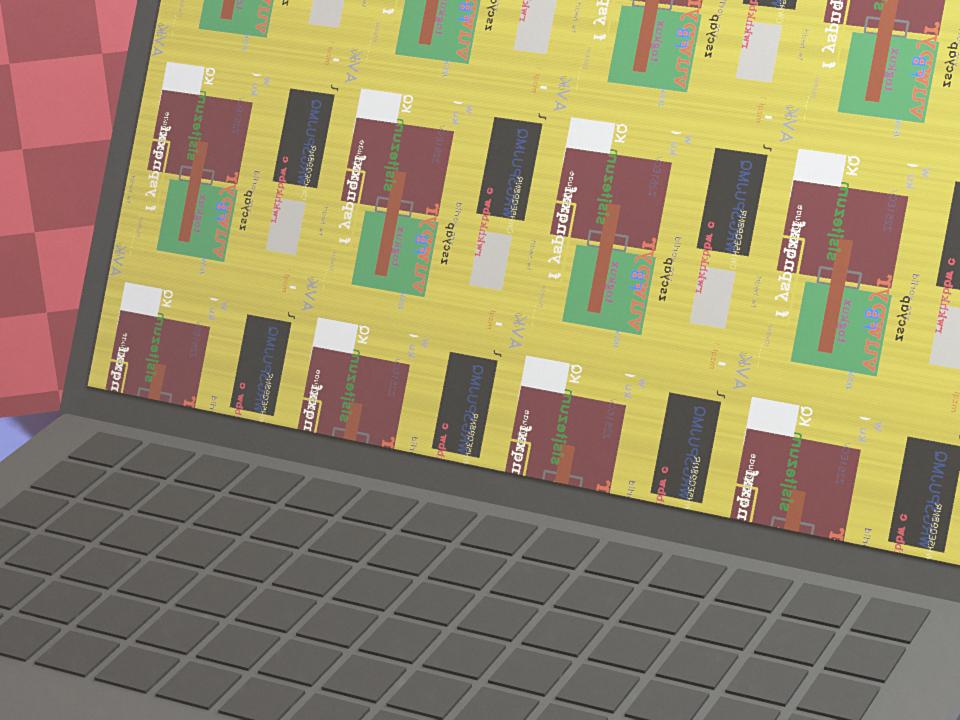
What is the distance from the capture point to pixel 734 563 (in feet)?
2.320

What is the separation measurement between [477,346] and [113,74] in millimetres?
323

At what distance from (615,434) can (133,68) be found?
0.653ft

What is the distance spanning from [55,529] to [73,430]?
0.061m

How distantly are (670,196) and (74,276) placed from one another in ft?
1.285

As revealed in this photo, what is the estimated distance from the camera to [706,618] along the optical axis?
2.238 ft

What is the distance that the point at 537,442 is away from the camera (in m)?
0.738

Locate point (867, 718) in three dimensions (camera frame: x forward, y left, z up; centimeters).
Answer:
(64.0, -9.5, -8.8)

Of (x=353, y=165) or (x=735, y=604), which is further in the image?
(x=353, y=165)

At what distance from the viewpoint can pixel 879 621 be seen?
67.6 centimetres

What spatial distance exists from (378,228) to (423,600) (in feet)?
0.407

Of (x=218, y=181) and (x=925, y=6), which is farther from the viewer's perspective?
(x=218, y=181)

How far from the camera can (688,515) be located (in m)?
0.718

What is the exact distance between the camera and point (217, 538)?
2.405 ft

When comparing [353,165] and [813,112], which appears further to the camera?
[353,165]

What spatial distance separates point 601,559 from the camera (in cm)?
71.1

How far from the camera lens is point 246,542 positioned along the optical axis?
2.395 feet

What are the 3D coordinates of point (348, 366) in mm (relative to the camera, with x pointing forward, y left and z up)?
(766, 39, -2)

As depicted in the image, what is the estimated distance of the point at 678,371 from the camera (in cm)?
72.2

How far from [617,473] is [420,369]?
2.71 inches

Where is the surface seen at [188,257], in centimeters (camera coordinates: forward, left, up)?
(79.3, 8.8, 3.1)
